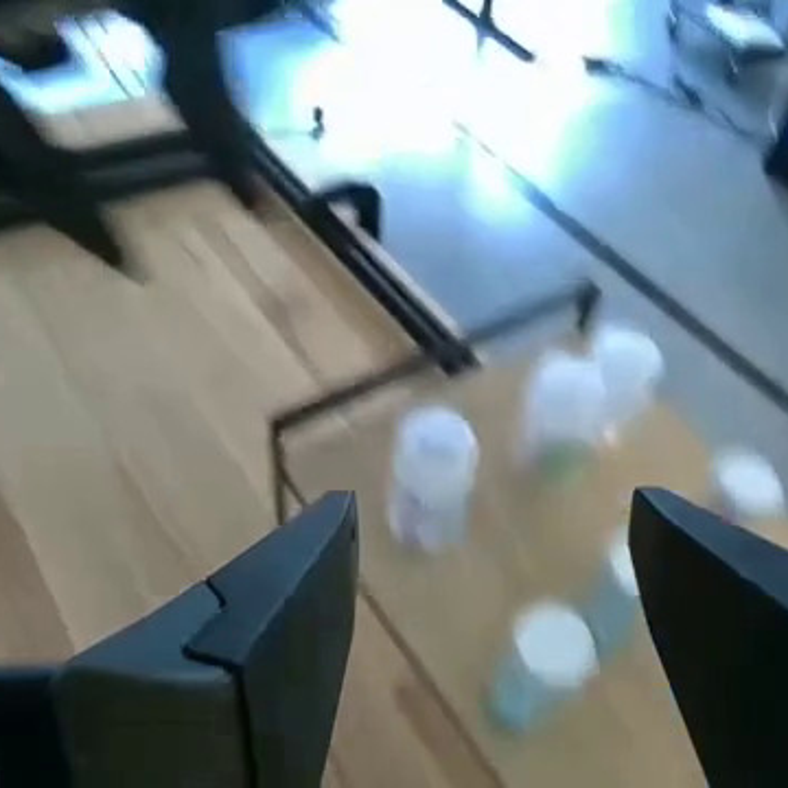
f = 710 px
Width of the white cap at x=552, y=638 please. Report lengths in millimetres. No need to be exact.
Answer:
24 millimetres.
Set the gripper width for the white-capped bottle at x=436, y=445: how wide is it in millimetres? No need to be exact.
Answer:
33 millimetres.
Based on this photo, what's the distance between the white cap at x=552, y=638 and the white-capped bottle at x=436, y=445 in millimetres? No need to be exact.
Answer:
87 millimetres.
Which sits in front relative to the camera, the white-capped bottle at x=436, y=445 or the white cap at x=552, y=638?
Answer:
The white cap.
